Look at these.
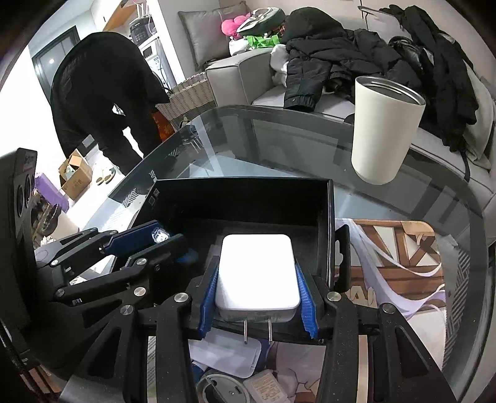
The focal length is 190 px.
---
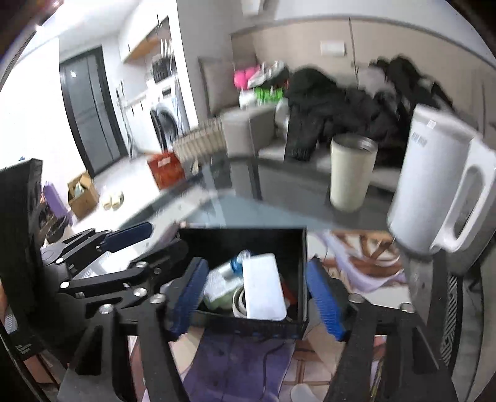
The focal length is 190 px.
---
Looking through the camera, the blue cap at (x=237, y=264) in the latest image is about 24 cm away.
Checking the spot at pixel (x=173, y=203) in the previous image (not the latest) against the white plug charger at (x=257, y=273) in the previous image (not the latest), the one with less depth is the white plug charger at (x=257, y=273) in the previous image (not the latest).
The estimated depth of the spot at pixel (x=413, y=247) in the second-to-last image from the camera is 16 cm.
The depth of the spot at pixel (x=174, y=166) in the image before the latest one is 33 cm.
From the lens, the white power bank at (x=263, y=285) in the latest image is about 19 cm away.
